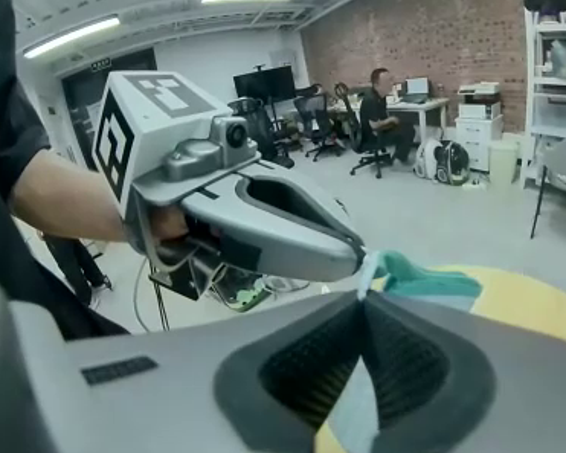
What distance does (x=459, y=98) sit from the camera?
6.346 feet

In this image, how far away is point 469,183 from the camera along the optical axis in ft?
5.607

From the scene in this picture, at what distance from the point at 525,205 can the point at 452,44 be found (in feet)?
6.894

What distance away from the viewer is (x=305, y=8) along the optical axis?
3.322 m

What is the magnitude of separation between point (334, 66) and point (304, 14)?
147.3 cm

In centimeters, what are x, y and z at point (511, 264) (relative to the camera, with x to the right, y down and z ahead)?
(133.9, 32.0, 96.7)

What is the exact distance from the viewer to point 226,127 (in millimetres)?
153

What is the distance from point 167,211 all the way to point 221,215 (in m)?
0.041

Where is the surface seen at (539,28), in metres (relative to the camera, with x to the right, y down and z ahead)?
(1.759, -1.409, 0.557)

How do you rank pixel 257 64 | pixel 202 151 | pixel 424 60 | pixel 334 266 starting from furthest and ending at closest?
pixel 257 64
pixel 424 60
pixel 202 151
pixel 334 266

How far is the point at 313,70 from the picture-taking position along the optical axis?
4315 mm

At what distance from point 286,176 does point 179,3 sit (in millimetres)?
4417

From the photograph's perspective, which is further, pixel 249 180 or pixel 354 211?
pixel 354 211

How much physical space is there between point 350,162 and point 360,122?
3.042ft

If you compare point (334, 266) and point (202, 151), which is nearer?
point (334, 266)

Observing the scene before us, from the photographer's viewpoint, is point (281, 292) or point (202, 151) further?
point (281, 292)

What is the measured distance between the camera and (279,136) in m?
4.269

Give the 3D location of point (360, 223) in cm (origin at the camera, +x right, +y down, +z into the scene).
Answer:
(66.3, -1.3, 193.0)

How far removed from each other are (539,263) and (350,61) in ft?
13.284

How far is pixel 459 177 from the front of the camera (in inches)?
67.90

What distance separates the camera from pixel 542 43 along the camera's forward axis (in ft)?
2.477

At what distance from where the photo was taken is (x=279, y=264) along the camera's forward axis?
12.6 cm

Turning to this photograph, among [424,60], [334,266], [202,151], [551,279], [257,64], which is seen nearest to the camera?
[334,266]
